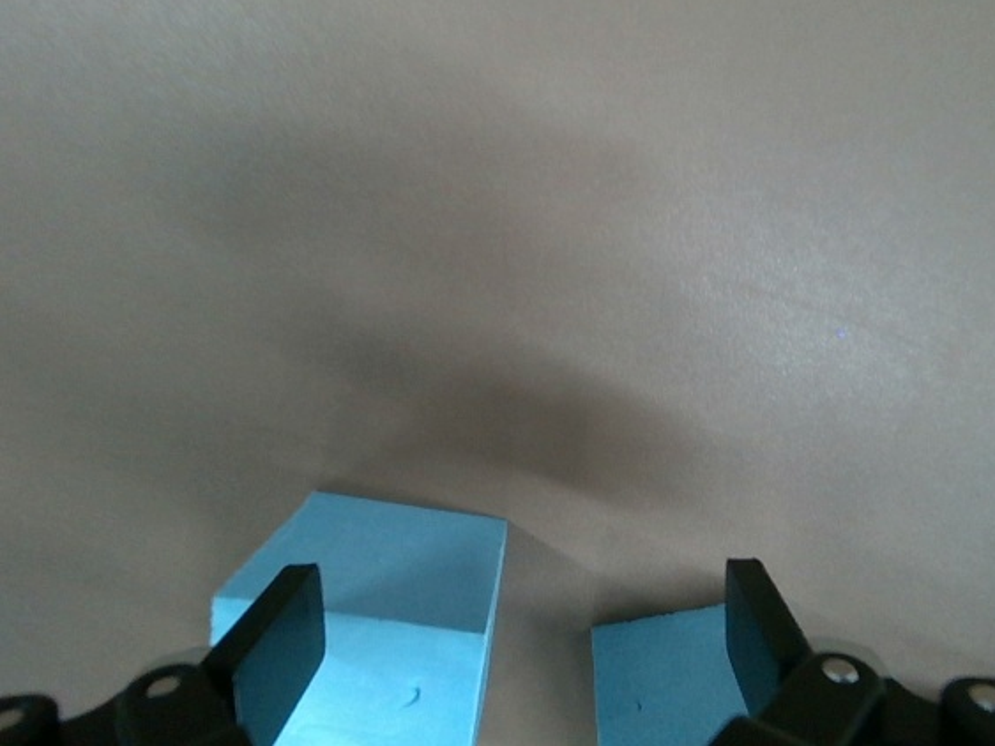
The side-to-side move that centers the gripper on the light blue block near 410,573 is 0.029 m to the left.
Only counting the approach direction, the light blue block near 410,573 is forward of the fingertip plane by 0.006 m.
